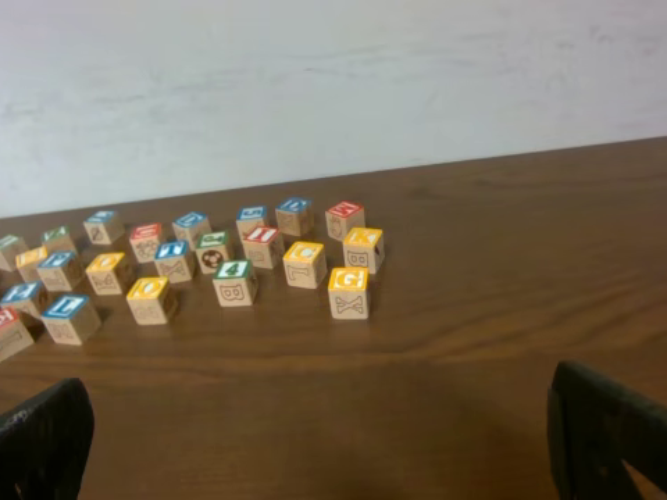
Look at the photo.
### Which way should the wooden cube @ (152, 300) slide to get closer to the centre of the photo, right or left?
right

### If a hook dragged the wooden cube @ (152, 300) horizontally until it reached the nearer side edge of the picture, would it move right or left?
left

